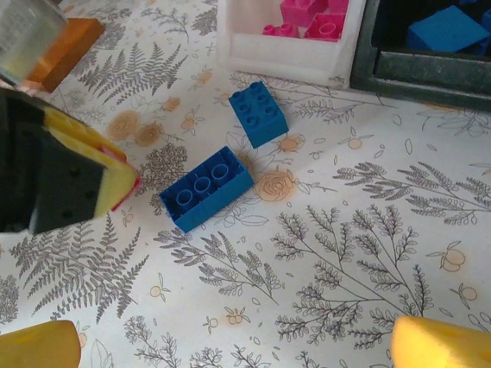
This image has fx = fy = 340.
### Camera-relative depth: does the floral cloth at (264, 311) move closer or farther to get to the magenta brick at (299, 12)?
[a] farther
[b] closer
[a]

### Can you tell me if the square blue brick at (260, 116) is narrow enough for a gripper that opens to 0.07 m?
[a] No
[b] Yes
[b]

### where is the magenta brick at (299, 12) relative to the square blue brick at (260, 116) in camera left/right, up/down, forward/back terms?
[a] left 0.040 m, up 0.110 m, forward 0.048 m
[b] right 0.040 m, down 0.110 m, forward 0.048 m
[c] left 0.040 m, down 0.110 m, forward 0.048 m
[d] right 0.040 m, up 0.110 m, forward 0.048 m
[d]

